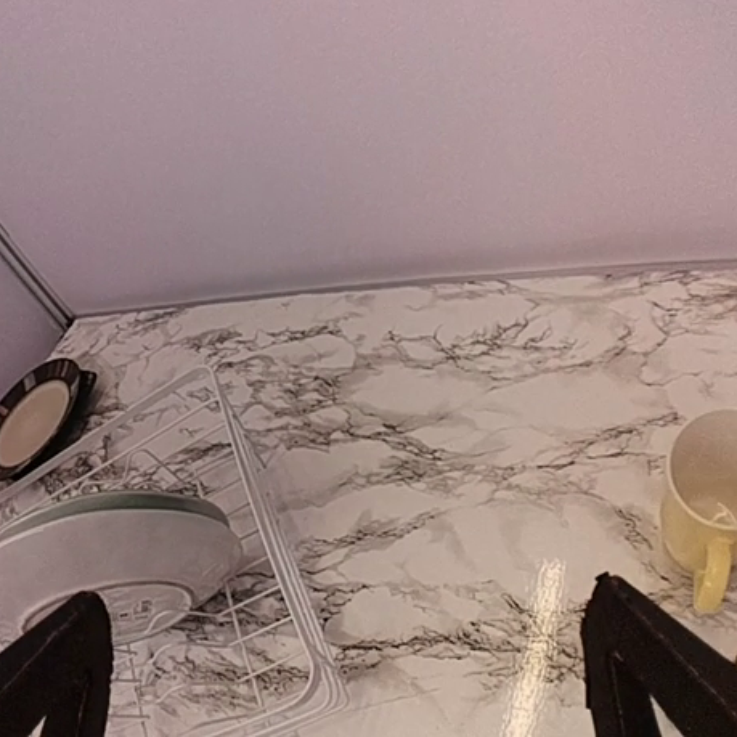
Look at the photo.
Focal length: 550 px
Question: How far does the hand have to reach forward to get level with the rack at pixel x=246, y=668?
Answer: 6.8 in.

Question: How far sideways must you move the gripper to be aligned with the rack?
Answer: 2.8 in left.

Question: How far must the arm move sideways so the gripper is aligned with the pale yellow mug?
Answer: 10.0 in right.

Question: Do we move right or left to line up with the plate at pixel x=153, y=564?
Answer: Left.

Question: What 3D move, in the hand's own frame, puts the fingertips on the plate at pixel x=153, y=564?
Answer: 4.6 in left, 6.8 in down, 6.4 in forward.

